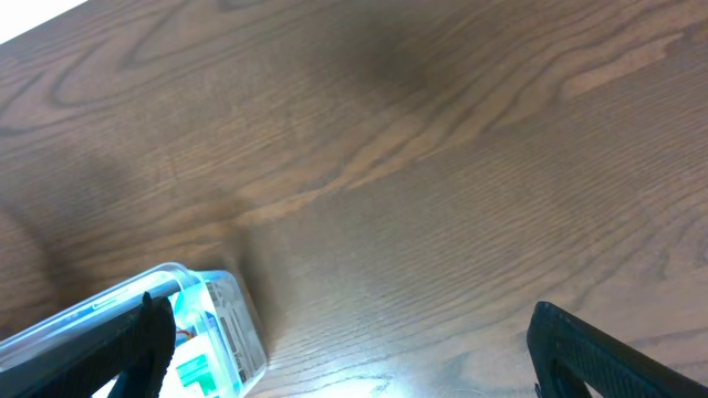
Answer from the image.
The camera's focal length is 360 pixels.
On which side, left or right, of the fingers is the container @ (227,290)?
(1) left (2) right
1
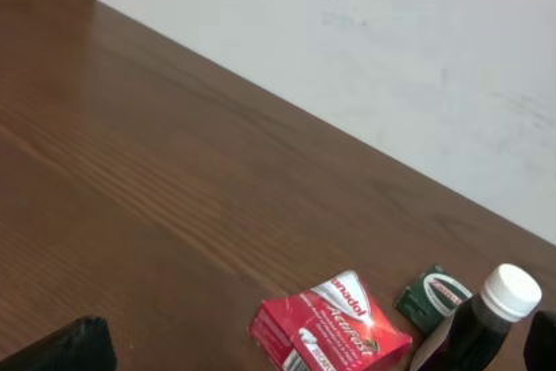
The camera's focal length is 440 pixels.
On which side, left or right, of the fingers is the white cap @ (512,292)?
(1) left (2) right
2
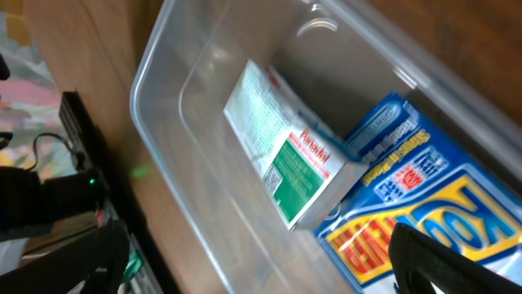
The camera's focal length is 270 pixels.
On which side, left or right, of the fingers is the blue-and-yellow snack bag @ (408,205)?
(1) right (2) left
1
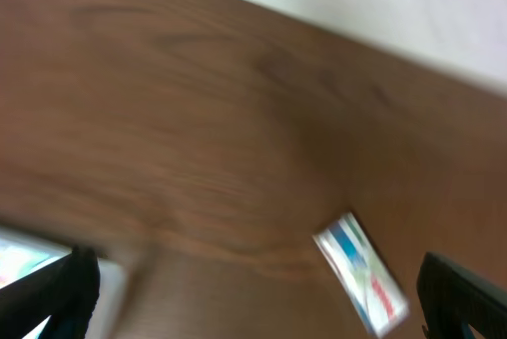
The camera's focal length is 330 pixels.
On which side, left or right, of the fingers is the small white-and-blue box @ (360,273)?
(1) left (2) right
2
